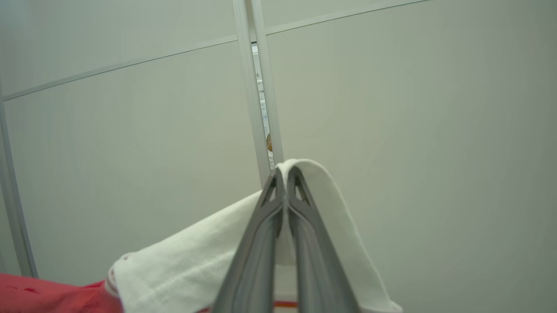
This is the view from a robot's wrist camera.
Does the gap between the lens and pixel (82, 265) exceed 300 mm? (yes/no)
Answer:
Yes
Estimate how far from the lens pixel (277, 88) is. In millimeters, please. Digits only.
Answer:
508
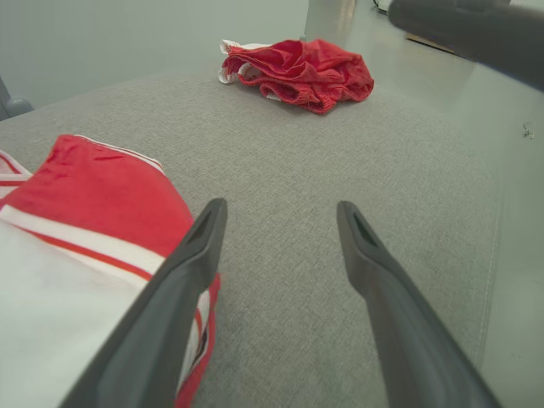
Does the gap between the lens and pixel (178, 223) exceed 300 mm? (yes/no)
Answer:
No
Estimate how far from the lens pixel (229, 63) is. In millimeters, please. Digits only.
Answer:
349
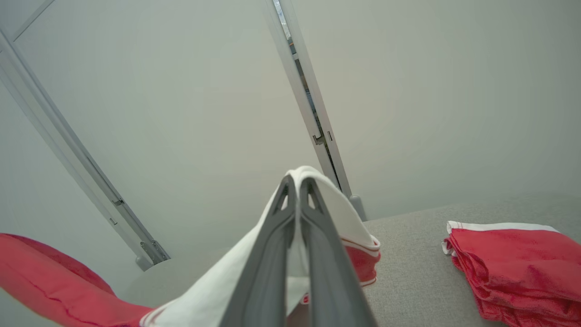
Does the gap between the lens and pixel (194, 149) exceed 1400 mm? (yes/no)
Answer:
No
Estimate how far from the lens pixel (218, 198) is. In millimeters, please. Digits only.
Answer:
949
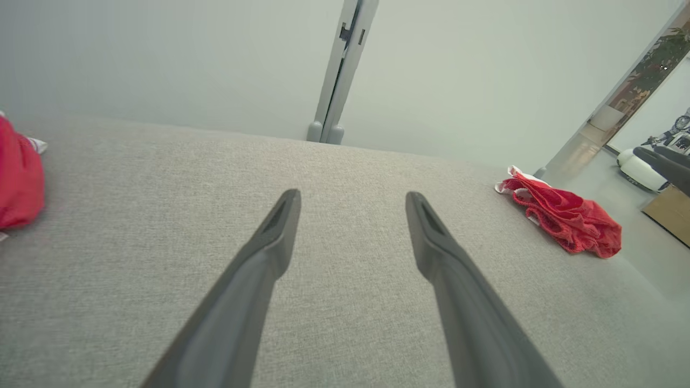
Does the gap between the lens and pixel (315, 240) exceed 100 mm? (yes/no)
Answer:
Yes
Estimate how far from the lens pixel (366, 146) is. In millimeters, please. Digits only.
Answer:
866
